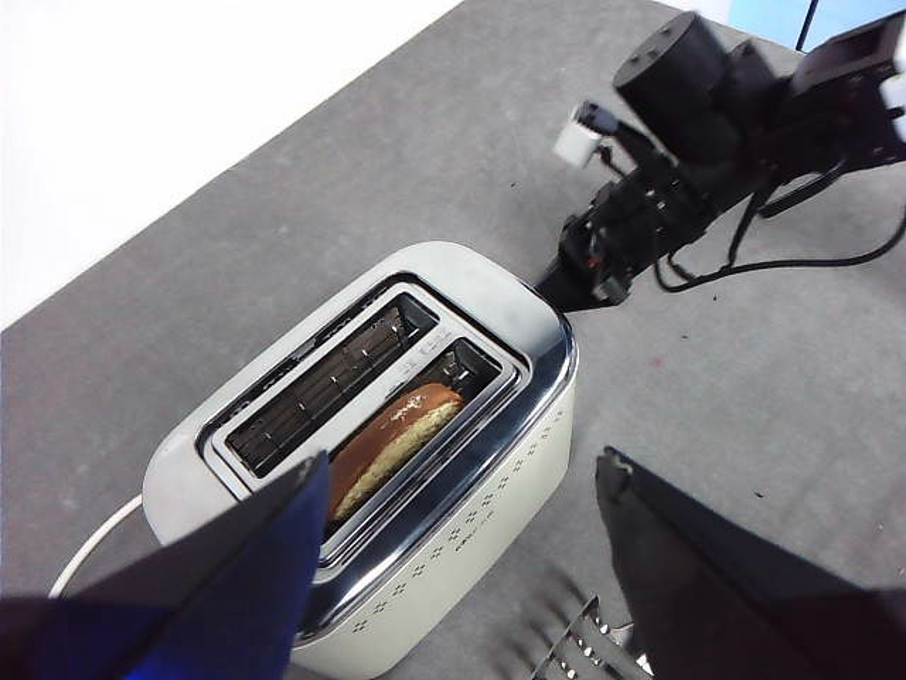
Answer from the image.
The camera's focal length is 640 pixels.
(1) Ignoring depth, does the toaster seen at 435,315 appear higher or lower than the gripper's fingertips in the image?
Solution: higher
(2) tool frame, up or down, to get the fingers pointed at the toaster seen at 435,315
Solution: down
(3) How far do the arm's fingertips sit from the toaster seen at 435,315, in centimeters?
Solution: 27.3 centimeters
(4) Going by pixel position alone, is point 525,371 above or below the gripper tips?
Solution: above
